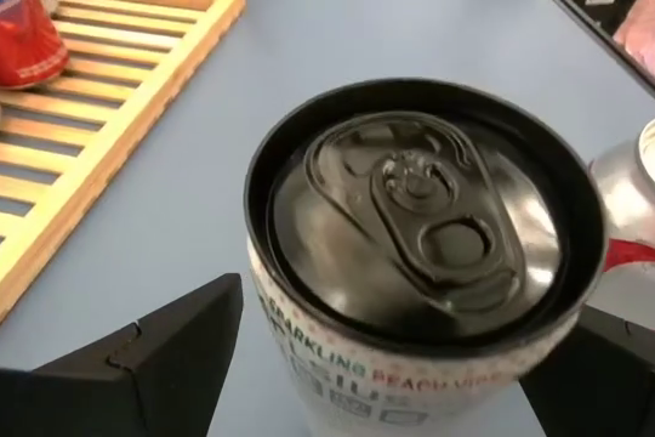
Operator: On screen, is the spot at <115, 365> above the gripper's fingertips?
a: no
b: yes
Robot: a
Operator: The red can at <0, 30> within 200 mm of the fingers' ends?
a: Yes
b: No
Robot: b
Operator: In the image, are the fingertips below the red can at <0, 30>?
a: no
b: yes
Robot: b
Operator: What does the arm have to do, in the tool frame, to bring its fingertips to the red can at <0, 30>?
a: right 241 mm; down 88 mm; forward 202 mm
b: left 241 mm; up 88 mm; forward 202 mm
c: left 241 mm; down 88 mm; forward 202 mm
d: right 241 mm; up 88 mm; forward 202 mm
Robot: b
